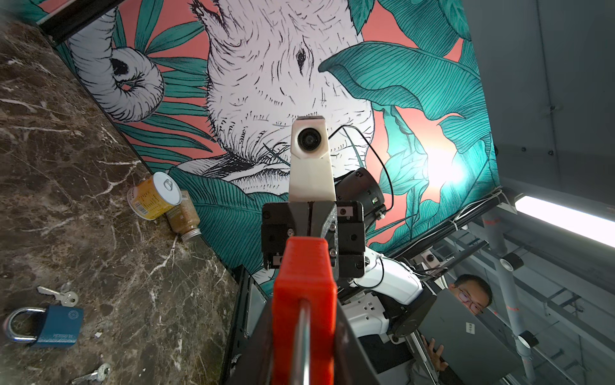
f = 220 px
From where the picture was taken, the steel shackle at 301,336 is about 6.2 cm away.
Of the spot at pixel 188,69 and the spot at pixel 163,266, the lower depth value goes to the spot at pixel 163,266.
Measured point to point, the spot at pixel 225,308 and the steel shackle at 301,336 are 56.2 cm apart.
